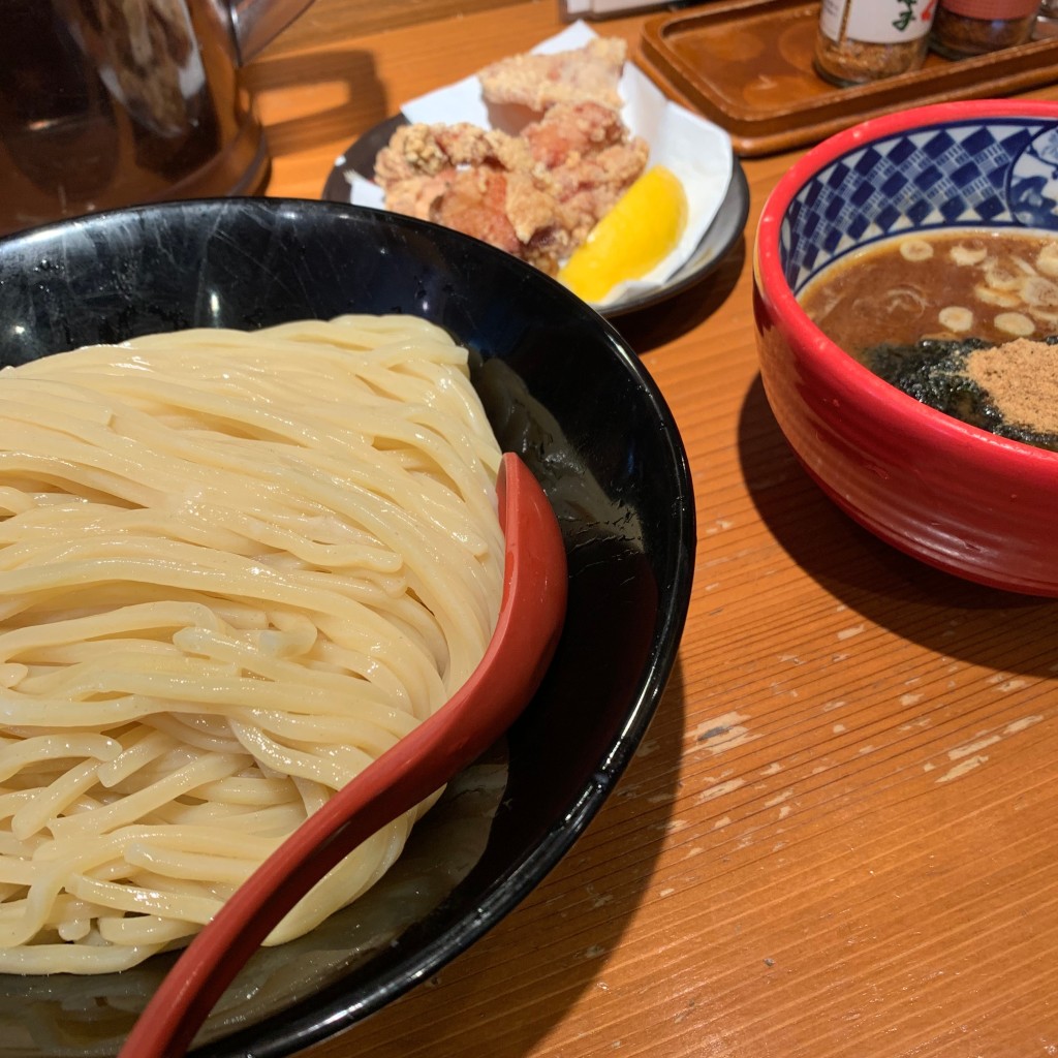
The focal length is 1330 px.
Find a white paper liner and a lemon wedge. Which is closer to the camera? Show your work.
White paper liner: at (641, 115), depth ≈ 58.7 cm
Lemon wedge: at (629, 236), depth ≈ 51.4 cm
Depths: 51.4 < 58.7
Closer to the camera: lemon wedge
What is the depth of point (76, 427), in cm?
39.1
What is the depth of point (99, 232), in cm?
43.3
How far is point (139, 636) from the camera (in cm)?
37.3
